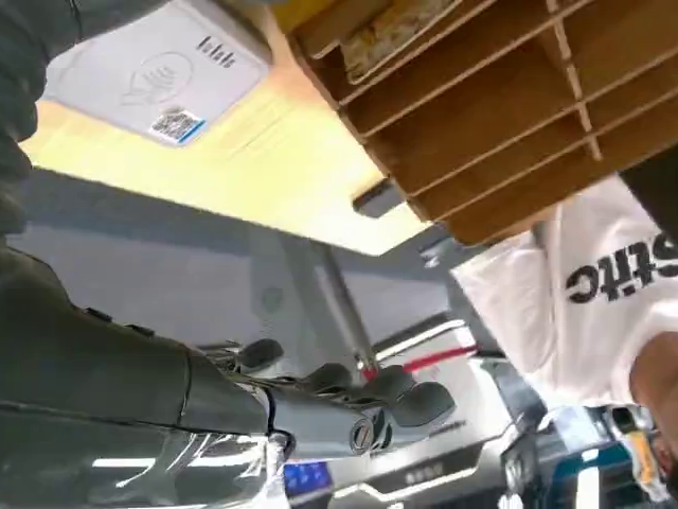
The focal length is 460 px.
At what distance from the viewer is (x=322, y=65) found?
0.219m

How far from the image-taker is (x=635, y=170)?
0.307 meters

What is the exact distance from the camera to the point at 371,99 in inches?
9.28

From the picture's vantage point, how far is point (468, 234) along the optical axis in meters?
0.303

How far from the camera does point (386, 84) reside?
0.234 meters

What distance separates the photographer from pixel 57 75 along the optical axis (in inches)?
8.05
